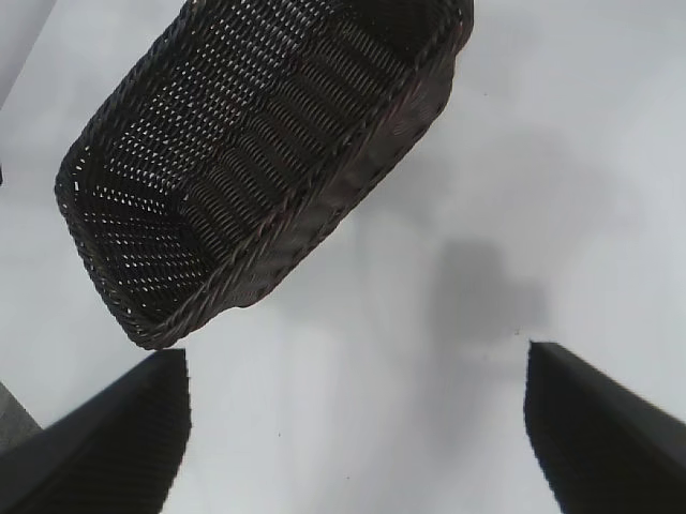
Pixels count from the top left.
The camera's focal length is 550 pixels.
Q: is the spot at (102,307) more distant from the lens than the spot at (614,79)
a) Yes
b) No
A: a)
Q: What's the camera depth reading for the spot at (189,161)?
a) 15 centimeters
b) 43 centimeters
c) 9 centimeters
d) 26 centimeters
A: b)
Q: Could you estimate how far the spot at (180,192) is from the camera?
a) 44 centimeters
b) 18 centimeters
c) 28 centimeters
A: a)
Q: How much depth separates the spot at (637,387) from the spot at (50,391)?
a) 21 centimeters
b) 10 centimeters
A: a)
